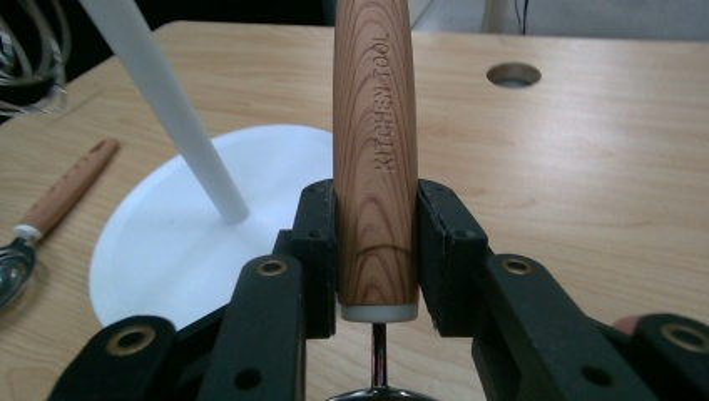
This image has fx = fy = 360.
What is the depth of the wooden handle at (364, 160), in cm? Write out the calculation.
Real span ≈ 2.2 cm
Opposite edges: (336, 162), (416, 159)
Span in pixels = √((416 − 336)² + (162 − 159)²) = 80 px
Depth = focal length × real span / span in pixels = 360 × 2.2 / 80 = 9.9 cm
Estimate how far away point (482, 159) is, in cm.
28.0
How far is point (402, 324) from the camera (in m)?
0.202
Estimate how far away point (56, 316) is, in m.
0.238
